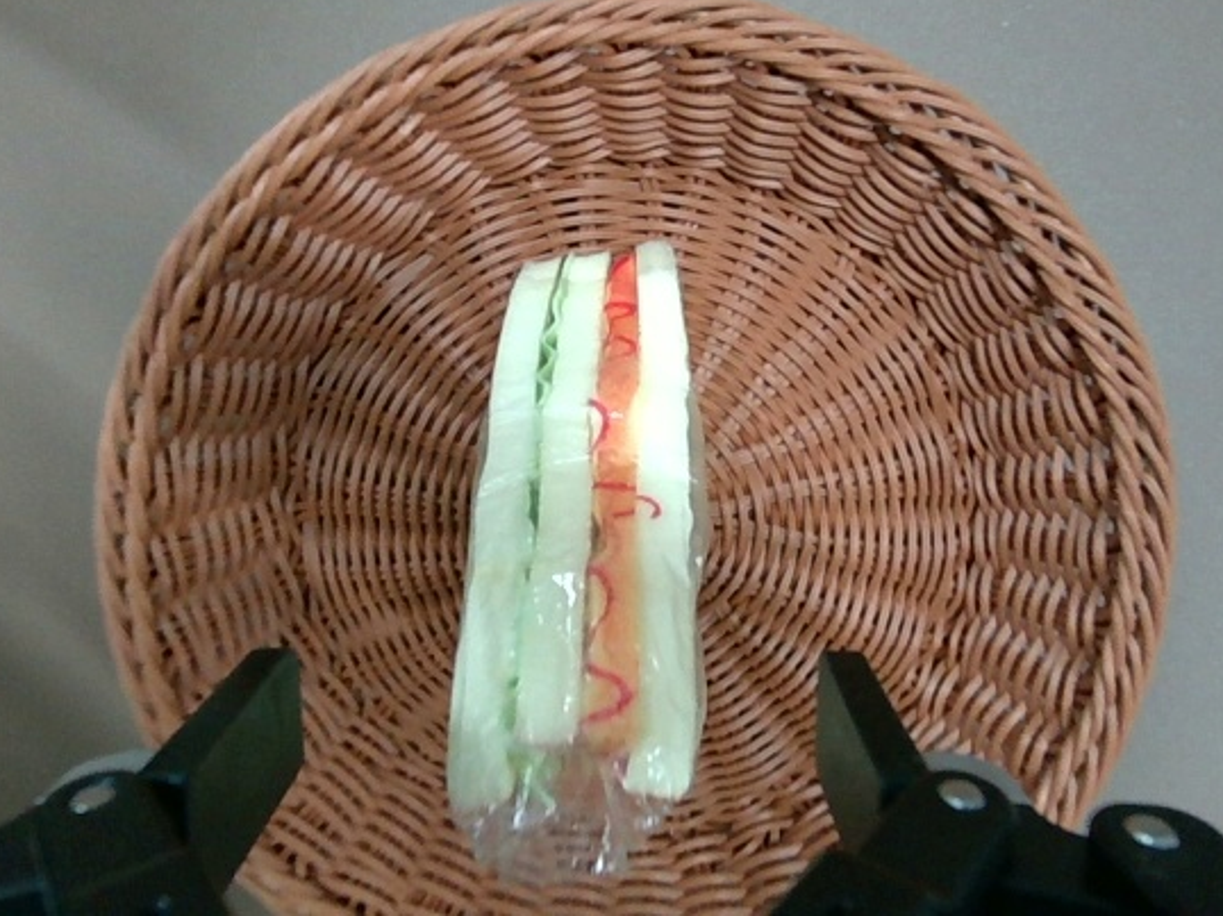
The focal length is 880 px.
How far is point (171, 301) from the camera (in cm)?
23.4
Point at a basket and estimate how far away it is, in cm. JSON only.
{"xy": [939, 471], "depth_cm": 27.7}
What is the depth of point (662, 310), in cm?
23.6
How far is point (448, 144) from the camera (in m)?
0.25
